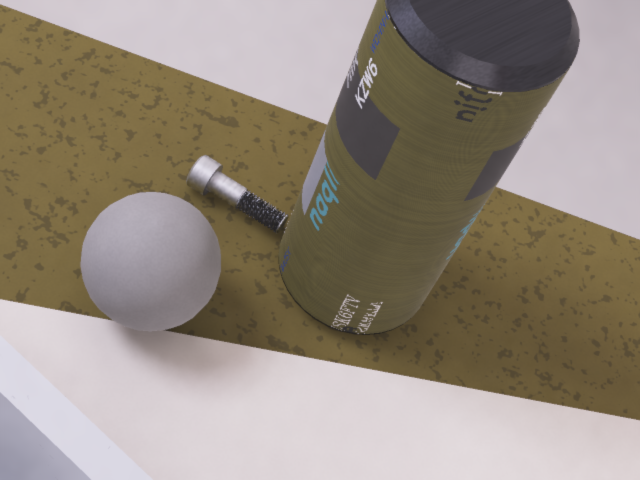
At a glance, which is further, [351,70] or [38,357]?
[38,357]

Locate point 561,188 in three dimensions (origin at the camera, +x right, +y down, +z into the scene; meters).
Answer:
(0.277, -0.059, 1.354)

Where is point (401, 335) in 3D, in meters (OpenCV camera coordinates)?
(0.028, 0.032, 0.399)

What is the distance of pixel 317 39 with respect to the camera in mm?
1389

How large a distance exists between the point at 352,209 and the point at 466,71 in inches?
2.69

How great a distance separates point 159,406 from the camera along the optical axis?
1.184ft

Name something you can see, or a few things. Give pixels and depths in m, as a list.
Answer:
- ball (150, 261): 0.342 m
- can (418, 150): 0.312 m

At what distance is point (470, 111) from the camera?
29.6 cm

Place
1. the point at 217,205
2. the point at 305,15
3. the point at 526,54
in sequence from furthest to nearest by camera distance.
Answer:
the point at 305,15 → the point at 217,205 → the point at 526,54

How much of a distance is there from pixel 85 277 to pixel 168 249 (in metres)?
0.029

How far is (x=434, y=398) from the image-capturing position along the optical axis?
0.386m

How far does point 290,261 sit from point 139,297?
60 mm

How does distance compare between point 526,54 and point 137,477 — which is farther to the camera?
point 526,54

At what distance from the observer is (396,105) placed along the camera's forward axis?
1.001 feet

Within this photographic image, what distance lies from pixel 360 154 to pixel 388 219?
0.074 ft

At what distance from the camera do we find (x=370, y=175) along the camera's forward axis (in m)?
0.328

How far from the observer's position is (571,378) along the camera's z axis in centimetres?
40.7

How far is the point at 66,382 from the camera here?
35.8cm
